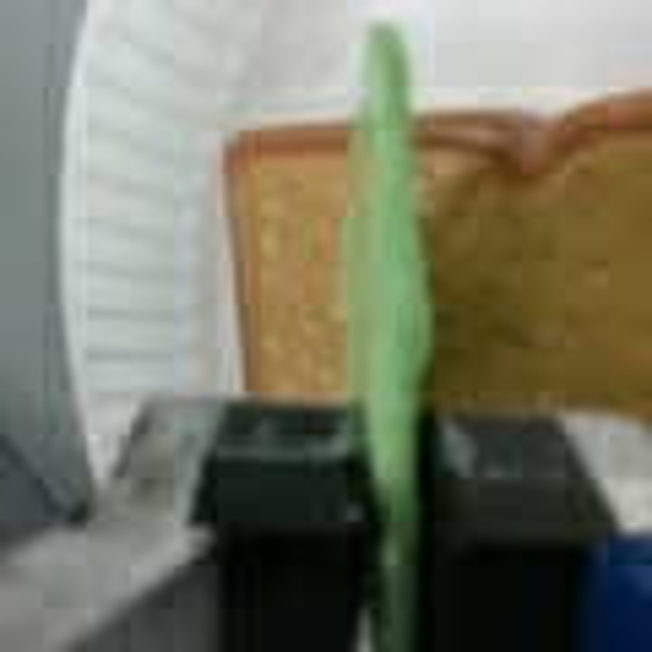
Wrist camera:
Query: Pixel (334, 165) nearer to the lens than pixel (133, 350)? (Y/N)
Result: Y
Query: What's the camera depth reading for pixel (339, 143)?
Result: 12.3 centimetres
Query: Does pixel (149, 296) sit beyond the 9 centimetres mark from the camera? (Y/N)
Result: Y
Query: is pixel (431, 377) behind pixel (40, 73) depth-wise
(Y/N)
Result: N
